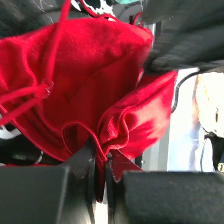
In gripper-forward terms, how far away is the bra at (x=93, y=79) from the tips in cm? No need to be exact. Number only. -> 3
